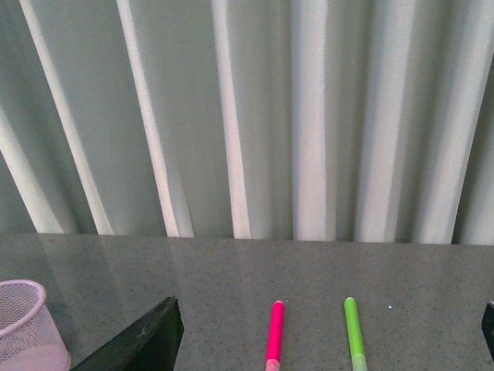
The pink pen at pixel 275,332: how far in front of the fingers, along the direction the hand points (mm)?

244 mm

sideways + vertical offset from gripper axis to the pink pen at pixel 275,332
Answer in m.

left: 0.033 m / down: 0.263 m

